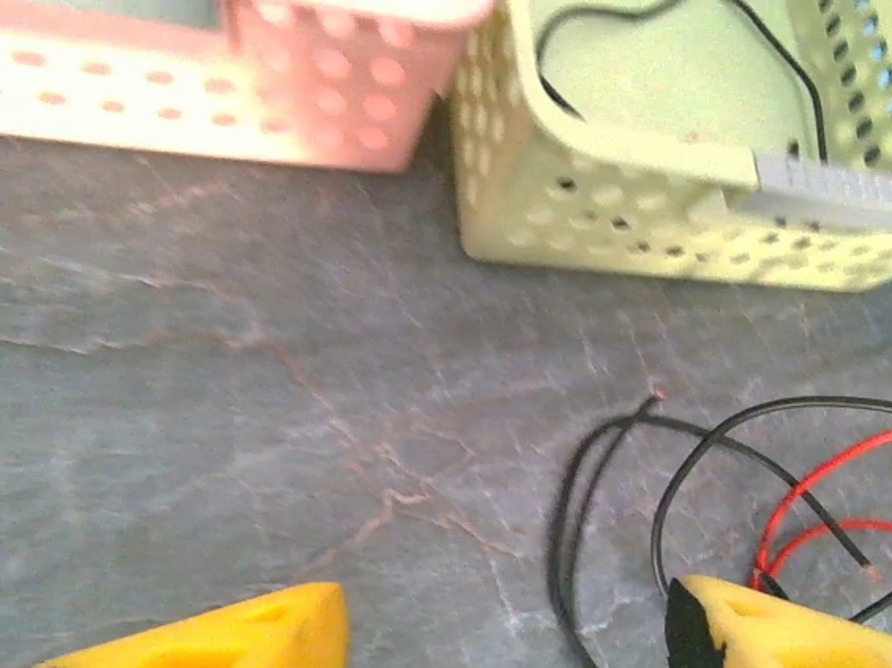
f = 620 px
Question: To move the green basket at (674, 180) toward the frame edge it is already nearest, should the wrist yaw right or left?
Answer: left

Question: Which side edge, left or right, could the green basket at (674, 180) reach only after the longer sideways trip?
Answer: left

